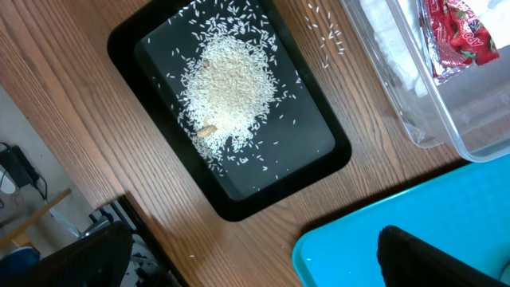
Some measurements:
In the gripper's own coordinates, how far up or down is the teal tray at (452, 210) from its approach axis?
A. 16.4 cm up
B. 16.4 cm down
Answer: B. 16.4 cm down
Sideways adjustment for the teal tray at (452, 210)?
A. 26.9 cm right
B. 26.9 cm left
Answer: A. 26.9 cm right
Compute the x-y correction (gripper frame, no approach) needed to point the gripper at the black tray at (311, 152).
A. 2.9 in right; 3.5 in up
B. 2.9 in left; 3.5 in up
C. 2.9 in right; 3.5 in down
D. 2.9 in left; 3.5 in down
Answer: C. 2.9 in right; 3.5 in down
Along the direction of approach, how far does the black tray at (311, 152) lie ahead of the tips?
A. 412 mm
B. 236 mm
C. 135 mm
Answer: B. 236 mm
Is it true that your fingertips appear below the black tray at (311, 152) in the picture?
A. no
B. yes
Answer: B. yes
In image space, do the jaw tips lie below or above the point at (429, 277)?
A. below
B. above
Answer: B. above
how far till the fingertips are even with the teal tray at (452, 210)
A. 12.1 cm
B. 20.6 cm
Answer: B. 20.6 cm
